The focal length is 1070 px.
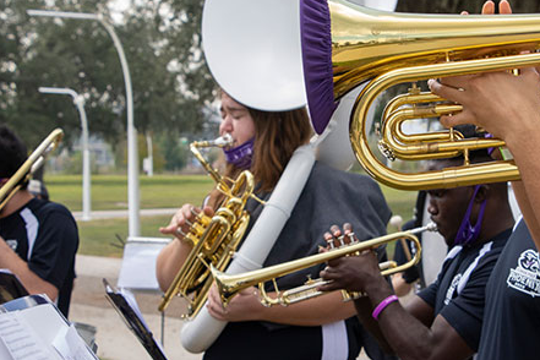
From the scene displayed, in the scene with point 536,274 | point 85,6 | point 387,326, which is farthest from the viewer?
point 85,6

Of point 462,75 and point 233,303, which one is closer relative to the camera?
point 462,75

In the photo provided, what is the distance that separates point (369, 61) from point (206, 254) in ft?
5.32

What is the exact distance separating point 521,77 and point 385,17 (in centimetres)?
33

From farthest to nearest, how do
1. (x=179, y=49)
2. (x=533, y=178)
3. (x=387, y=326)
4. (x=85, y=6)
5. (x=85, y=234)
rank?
(x=85, y=6), (x=85, y=234), (x=179, y=49), (x=387, y=326), (x=533, y=178)

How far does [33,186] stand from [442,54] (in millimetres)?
3662

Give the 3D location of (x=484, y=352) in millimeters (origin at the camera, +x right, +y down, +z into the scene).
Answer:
(528, 424, 2617)

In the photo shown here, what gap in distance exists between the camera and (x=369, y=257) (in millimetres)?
2960

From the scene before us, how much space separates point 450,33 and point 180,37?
19.7m

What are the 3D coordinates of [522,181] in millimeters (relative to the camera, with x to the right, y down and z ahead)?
(439, 3, 1843)

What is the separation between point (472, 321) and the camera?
2.89 meters

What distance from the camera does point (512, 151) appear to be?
72.3 inches

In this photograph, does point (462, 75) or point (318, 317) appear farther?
point (318, 317)

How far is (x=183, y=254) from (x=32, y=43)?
4700 cm

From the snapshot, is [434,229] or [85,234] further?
[85,234]

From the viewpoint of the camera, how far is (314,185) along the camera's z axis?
3537 millimetres

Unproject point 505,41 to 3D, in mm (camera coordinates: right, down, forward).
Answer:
(427, -253, 1922)

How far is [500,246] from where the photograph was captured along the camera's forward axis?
9.86ft

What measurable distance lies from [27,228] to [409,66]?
2991mm

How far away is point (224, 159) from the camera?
3.85 meters

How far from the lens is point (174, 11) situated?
19620mm

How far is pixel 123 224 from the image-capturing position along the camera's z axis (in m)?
32.7

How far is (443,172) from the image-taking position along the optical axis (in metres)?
2.00
